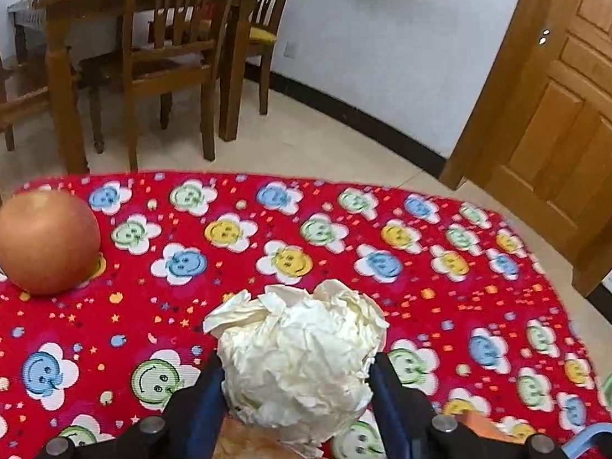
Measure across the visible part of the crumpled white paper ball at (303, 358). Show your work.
Actual span ≈ 5.6 cm
Edges: (216, 309), (371, 396)
Span in pixels = √((371 - 216)² + (396 - 309)²) = 178 px
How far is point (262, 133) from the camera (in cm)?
152.5
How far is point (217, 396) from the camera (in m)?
0.09
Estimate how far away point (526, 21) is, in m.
0.87
